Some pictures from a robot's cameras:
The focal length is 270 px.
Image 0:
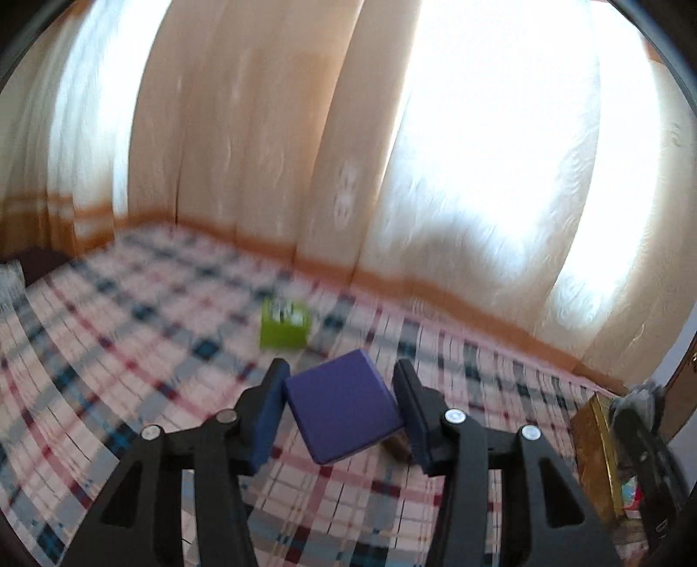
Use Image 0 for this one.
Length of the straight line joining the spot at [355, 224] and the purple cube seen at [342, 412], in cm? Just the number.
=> 25.7
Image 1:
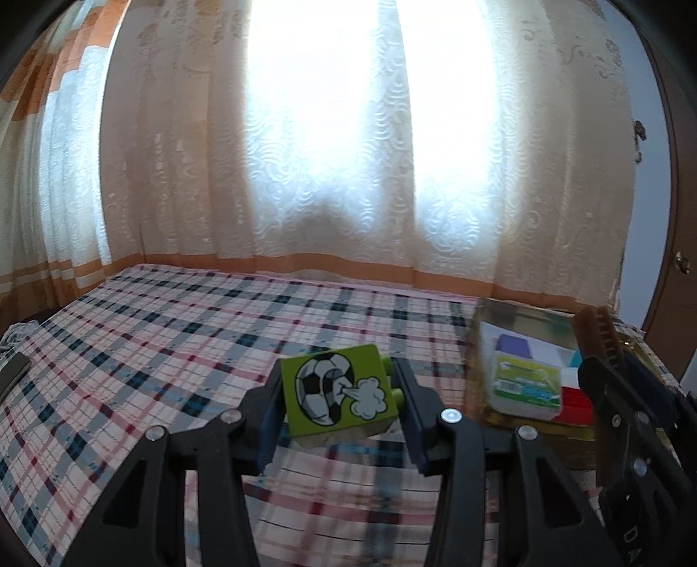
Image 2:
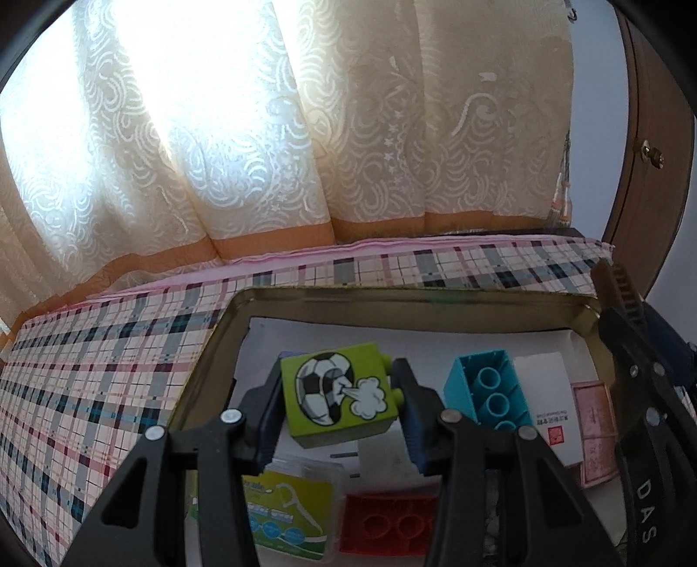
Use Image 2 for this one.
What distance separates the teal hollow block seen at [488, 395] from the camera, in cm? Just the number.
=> 11.5
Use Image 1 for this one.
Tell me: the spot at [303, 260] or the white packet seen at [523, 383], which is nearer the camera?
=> white packet seen at [523, 383]
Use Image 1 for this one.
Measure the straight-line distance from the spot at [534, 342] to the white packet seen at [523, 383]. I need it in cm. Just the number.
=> 14.3
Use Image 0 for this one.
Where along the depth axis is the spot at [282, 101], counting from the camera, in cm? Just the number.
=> 25.8
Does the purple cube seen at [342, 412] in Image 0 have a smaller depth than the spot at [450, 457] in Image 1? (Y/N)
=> N
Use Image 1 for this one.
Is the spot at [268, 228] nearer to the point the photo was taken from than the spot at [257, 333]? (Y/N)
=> N
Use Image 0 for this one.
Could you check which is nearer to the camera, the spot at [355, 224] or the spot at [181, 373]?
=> spot at [181, 373]
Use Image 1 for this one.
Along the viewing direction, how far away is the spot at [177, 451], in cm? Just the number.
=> 6.1
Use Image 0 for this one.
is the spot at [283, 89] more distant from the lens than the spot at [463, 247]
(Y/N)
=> N
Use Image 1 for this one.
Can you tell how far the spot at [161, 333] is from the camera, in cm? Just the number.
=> 28.2
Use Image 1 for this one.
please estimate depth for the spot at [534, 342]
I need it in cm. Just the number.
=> 27.9
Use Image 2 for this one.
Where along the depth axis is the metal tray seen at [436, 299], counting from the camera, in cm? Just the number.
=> 16.8
